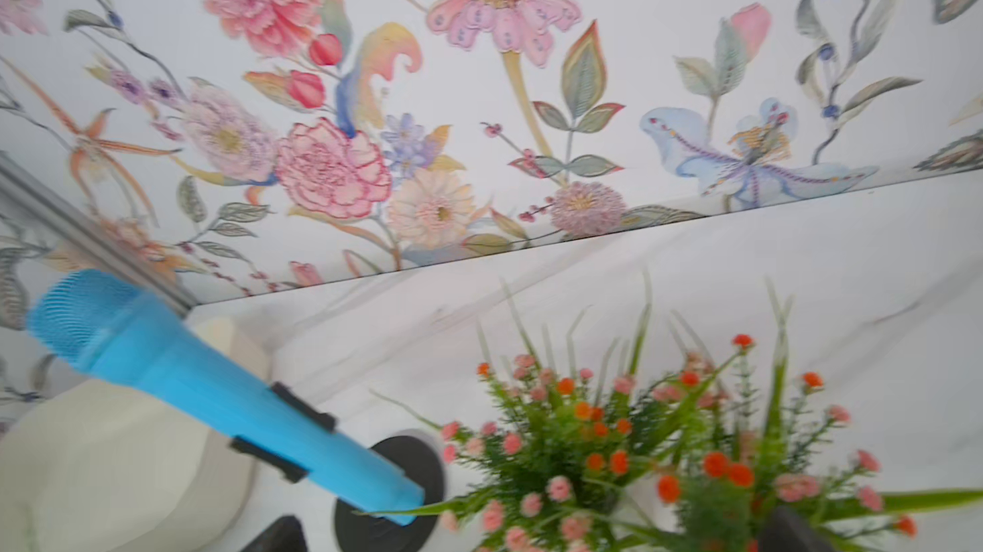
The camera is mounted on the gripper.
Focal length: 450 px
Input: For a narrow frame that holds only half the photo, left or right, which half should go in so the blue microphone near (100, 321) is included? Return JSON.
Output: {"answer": "left"}
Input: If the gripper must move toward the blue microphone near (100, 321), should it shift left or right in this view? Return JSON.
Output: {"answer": "left"}
